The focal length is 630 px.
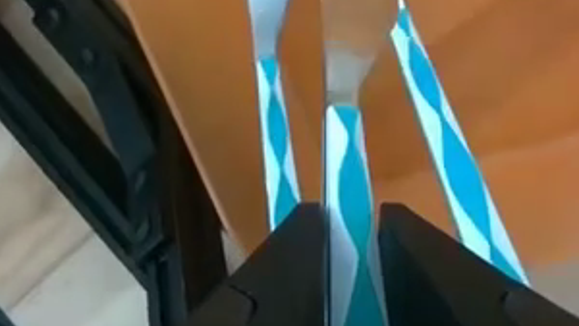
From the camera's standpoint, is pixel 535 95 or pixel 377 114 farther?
pixel 377 114

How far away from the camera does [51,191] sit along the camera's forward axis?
314 millimetres

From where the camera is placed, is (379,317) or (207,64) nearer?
(379,317)

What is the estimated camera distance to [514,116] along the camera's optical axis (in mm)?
220

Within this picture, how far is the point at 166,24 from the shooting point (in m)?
0.192

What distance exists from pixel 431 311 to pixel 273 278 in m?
0.020

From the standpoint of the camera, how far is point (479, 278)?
2.97 inches

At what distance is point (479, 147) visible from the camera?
229 millimetres

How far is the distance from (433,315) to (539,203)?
0.550 ft

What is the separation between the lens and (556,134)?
0.711 ft

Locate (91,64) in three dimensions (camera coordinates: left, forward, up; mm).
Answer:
(76, 240, 38)

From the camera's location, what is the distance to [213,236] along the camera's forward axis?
0.721 ft

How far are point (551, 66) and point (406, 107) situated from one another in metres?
0.052

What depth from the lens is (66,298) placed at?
343 millimetres

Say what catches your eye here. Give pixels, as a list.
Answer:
- light-blue-handled knife [344,56]

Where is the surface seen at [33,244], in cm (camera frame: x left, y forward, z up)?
(13.5, 33.5, -4.2)

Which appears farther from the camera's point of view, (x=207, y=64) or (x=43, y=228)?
(x=43, y=228)

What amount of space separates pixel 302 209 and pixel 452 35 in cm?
13.7
